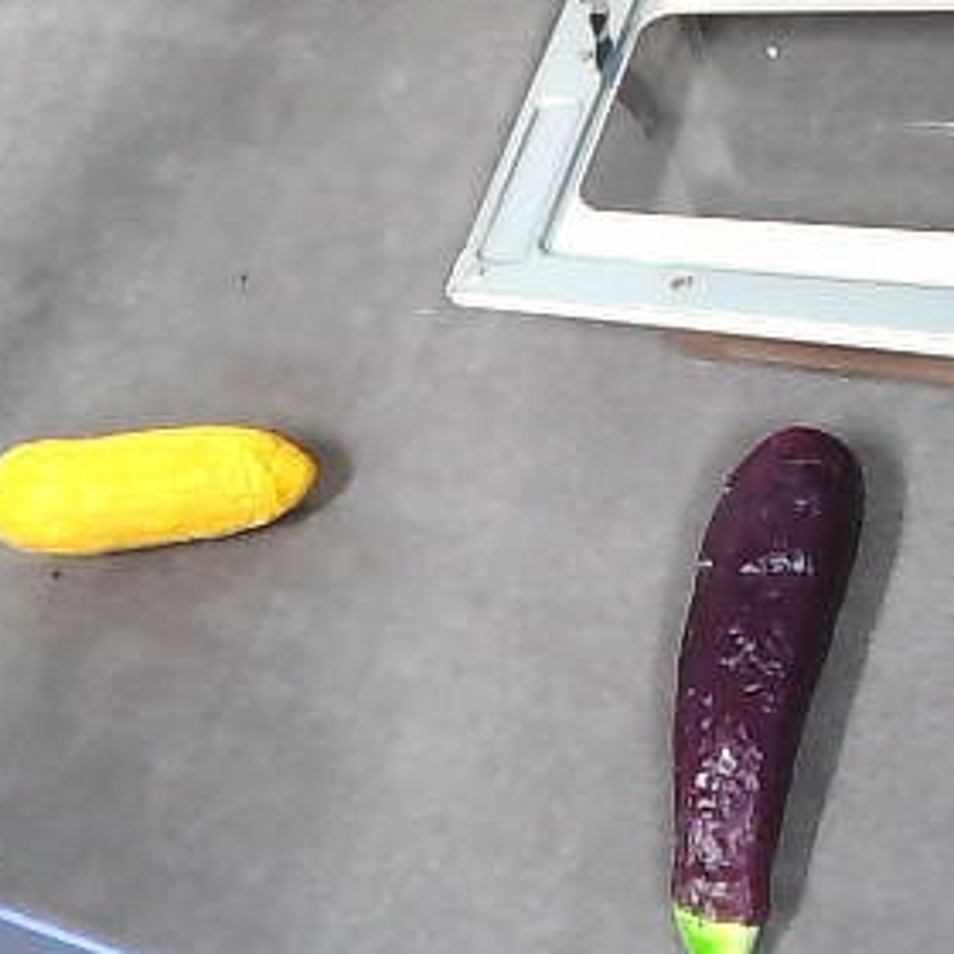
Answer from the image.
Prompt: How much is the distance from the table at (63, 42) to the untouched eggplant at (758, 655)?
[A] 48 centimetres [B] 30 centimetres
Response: A

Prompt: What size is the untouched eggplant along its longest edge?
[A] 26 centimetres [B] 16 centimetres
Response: B

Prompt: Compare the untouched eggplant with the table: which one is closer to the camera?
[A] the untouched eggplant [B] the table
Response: A

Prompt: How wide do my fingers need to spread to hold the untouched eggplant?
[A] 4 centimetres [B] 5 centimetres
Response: A

